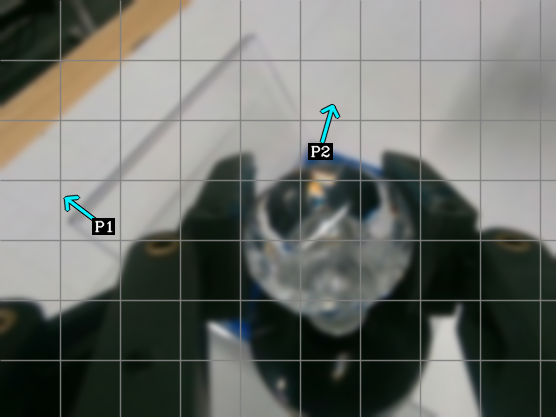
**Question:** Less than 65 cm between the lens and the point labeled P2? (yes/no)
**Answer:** Yes.

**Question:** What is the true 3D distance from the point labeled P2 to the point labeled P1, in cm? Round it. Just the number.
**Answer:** 21

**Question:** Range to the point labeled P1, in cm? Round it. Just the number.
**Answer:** 29

